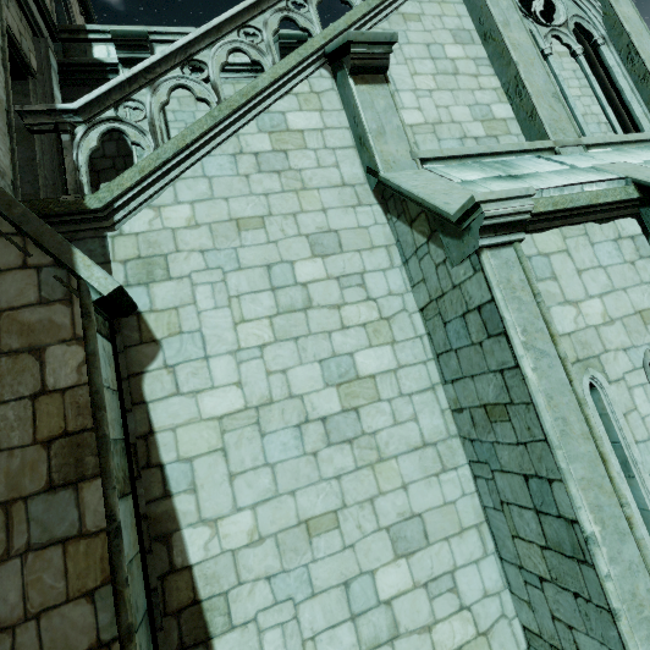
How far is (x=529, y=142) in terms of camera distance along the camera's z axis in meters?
5.87

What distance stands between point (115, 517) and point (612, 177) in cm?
676

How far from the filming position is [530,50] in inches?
256

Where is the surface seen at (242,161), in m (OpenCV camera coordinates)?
(-1.11, -2.22, 5.25)

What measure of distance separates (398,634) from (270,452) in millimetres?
2283

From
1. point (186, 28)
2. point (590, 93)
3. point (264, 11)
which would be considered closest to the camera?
point (264, 11)

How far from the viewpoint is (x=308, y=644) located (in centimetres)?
401

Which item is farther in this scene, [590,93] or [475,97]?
[590,93]

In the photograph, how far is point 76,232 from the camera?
4566 millimetres

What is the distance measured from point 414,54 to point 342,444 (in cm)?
647

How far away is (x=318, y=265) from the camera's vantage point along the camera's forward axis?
5.08 m

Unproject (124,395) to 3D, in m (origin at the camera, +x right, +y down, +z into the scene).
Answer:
(-2.11, 0.73, 4.24)

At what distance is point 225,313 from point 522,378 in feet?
10.7

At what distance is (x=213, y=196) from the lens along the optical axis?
5.03 meters

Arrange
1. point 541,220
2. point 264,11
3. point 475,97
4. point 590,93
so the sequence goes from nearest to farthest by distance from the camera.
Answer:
point 541,220
point 264,11
point 475,97
point 590,93

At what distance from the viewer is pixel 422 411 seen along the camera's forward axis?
4866mm

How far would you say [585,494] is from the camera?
10.9 ft

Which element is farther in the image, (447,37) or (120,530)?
(447,37)

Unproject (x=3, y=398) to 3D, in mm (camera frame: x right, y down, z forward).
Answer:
(-2686, 609, 3410)

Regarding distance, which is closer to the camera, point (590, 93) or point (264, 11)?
point (264, 11)

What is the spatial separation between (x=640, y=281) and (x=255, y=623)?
233 inches

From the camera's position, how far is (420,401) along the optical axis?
4.90m

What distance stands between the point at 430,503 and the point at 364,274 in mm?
2905
